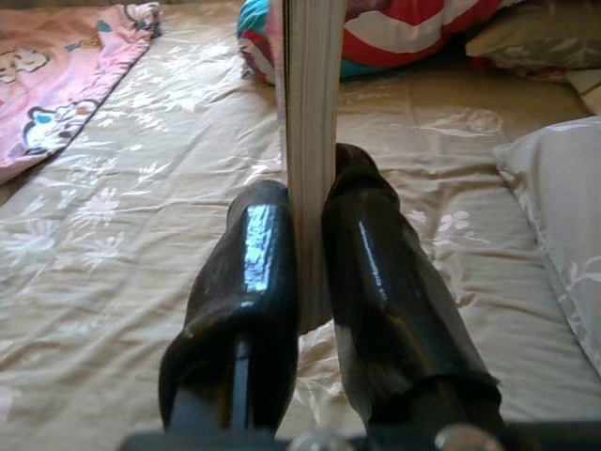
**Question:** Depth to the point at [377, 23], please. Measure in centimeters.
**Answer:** 68.0 cm

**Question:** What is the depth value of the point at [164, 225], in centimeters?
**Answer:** 56.0 cm

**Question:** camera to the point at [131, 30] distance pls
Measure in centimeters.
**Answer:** 101.9 cm

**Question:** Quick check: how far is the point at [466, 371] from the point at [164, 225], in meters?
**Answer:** 0.546 m

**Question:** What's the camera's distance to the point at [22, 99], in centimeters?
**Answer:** 83.0 cm

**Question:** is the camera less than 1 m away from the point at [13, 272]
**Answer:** yes

